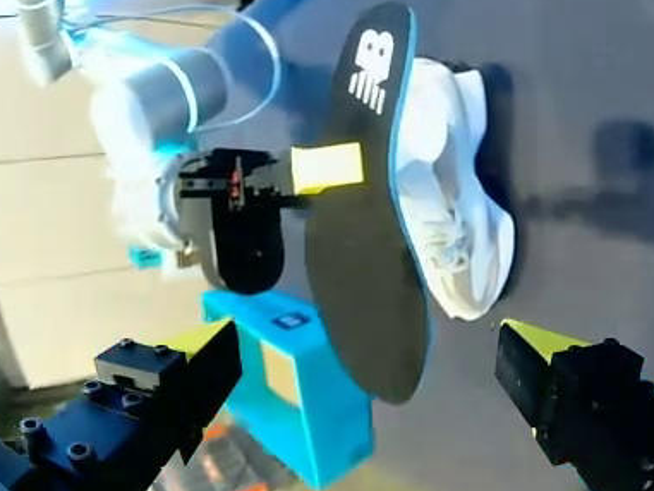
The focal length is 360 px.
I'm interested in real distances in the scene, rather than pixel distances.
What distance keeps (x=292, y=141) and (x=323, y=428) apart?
0.49m

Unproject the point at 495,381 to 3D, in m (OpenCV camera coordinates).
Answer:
(0.208, 0.184, 0.410)

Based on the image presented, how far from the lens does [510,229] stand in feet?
1.15

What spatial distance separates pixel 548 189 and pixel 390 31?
0.803 feet

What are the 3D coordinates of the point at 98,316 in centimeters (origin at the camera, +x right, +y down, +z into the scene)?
(-157.3, 54.5, 211.8)

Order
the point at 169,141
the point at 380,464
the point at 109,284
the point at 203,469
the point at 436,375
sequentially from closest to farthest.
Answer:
the point at 169,141, the point at 436,375, the point at 380,464, the point at 109,284, the point at 203,469

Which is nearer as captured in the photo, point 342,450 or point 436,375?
point 436,375

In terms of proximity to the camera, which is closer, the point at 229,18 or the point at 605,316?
the point at 605,316

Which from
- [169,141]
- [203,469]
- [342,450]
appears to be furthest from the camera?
[203,469]

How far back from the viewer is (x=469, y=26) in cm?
34.0

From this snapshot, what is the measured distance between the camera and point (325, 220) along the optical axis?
224 mm

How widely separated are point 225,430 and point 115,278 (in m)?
1.71

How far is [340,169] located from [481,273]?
0.722 feet

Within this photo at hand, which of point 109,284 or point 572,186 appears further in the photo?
point 109,284

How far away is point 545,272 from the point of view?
33.9cm

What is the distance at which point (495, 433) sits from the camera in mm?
419

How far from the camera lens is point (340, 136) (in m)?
0.21

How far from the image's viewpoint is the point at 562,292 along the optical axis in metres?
0.33

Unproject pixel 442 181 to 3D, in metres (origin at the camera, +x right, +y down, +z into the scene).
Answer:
(0.100, -0.055, 0.300)

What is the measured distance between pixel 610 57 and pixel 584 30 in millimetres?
40

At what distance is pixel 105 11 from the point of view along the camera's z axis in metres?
1.45

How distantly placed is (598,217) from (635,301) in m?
0.10

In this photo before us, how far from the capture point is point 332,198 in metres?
0.22
